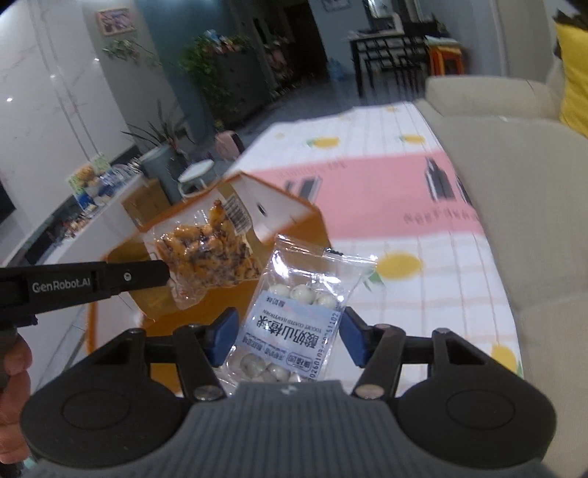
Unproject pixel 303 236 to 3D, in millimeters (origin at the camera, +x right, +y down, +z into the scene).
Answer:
(14, -12, 287)

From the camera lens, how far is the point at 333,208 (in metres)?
0.484

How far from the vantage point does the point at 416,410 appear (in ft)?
0.157

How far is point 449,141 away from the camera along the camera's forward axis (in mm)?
574

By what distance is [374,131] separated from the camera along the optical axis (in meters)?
0.720

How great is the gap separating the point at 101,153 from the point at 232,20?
3294 mm

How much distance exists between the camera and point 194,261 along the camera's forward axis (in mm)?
193

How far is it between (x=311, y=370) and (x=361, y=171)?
507mm

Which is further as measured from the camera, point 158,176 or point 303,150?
point 158,176

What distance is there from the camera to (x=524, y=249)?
11.45 inches

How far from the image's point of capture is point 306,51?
4561 millimetres

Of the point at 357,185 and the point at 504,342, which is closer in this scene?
the point at 504,342

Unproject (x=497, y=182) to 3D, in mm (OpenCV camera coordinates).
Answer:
(397, -126, 406)

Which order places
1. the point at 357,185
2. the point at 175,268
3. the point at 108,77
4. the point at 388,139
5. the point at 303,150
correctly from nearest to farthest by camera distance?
the point at 175,268
the point at 357,185
the point at 388,139
the point at 303,150
the point at 108,77

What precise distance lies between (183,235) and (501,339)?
31.7 centimetres

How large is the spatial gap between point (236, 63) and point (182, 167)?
6.418ft

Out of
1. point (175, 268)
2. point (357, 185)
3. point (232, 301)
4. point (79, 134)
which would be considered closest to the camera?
point (175, 268)

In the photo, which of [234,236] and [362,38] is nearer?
[234,236]

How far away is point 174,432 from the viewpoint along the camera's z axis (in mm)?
42

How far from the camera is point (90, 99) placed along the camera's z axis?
1.410 metres

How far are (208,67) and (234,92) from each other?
475mm

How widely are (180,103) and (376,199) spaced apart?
8.803 feet

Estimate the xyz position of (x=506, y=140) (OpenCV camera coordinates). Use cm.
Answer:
(54.4, -27.0, 49.2)
